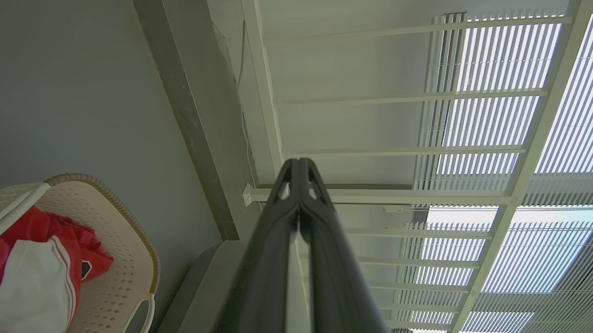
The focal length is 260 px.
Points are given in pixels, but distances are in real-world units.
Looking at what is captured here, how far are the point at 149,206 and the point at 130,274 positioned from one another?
20.7cm

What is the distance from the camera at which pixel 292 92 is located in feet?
2.99

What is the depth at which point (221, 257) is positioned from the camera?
742mm

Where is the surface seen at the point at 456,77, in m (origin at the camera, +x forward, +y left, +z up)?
(0.783, -0.497, 0.276)

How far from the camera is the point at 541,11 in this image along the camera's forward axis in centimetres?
66.8

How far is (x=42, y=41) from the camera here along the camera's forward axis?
386mm

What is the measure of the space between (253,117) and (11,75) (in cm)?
80.7

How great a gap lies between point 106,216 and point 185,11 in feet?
1.86

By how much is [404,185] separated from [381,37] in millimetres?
571

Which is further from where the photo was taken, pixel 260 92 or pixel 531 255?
pixel 531 255

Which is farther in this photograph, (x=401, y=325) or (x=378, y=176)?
(x=401, y=325)

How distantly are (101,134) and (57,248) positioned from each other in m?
0.24

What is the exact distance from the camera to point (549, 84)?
2.317 ft

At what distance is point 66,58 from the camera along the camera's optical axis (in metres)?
0.43

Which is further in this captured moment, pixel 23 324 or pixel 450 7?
pixel 450 7

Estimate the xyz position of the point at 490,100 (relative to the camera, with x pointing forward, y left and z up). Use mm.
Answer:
(798, -611, 208)

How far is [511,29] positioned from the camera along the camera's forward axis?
2.303 ft

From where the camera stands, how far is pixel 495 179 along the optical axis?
94.0 centimetres

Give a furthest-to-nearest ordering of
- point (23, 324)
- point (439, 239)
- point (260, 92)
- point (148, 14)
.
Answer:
point (439, 239) > point (260, 92) > point (148, 14) > point (23, 324)

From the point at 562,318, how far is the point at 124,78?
7.432 feet

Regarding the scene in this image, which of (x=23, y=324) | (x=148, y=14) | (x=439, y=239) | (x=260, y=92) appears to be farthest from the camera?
(x=439, y=239)

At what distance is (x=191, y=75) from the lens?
2.270 ft

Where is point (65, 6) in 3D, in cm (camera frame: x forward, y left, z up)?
(41.9, 42.1, 29.2)
